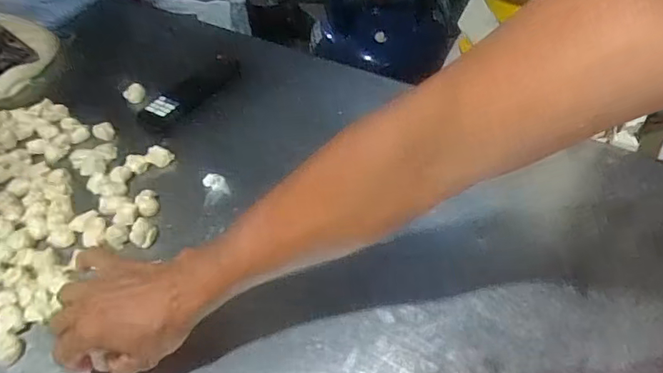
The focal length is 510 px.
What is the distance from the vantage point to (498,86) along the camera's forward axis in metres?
0.256

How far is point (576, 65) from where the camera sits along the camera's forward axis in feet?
0.731

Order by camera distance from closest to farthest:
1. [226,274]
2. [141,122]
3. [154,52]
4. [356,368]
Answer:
1. [226,274]
2. [356,368]
3. [141,122]
4. [154,52]

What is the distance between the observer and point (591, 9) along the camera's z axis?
215 mm

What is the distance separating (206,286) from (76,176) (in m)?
0.342

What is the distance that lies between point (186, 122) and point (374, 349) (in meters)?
0.409

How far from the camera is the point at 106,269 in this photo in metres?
0.434

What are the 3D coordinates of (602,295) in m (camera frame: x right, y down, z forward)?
(0.246, 0.099, 0.465)

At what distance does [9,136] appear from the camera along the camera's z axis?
0.686m

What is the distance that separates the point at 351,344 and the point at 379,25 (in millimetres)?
802

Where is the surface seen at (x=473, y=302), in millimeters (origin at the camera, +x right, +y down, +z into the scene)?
(130, 106, 467)

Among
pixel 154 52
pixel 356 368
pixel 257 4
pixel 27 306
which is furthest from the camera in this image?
pixel 257 4

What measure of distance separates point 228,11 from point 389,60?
48.0 centimetres

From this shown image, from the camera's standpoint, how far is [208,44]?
0.763 m

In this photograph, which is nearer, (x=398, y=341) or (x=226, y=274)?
(x=226, y=274)

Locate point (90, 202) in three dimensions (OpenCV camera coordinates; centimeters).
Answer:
(-30.2, 2.0, 64.1)

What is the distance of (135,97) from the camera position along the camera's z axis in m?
0.727

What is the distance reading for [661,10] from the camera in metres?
0.190

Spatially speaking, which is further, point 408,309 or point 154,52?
point 154,52

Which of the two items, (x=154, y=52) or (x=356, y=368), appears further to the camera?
(x=154, y=52)

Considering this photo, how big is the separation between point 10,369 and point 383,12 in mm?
921

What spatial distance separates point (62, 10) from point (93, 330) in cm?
79.0

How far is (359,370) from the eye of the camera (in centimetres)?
44.1
